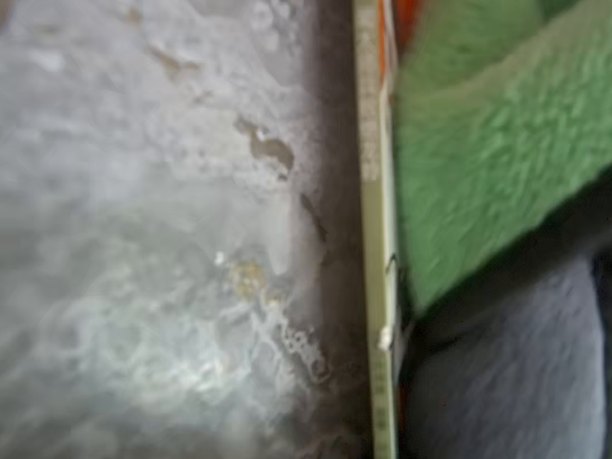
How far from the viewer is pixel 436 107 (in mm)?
63

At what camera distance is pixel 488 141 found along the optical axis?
0.186 feet

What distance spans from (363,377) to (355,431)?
0.041ft

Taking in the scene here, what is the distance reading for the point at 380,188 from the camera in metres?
0.067

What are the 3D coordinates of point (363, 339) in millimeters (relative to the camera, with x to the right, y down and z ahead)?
(14, 24, 86)

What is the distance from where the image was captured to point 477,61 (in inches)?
2.52

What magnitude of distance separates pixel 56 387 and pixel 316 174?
0.046 metres

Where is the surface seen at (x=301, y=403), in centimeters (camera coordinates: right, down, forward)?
(-0.1, 3.2, 7.5)

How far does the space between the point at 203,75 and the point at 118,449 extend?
0.047 metres

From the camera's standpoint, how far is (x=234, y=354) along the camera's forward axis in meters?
0.064

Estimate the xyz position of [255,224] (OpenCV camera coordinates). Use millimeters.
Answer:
(-7, -1, 64)

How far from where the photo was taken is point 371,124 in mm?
67

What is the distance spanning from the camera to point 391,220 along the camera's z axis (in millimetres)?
71

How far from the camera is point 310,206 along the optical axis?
71 mm

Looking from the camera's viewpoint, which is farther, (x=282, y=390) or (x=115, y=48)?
(x=282, y=390)

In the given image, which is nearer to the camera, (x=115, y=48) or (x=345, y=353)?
(x=115, y=48)

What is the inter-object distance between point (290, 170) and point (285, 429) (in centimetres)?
4.5

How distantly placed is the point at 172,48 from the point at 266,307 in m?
0.037

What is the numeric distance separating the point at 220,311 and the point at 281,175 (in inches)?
0.89

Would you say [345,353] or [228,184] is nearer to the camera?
[228,184]

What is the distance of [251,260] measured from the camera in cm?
6.4
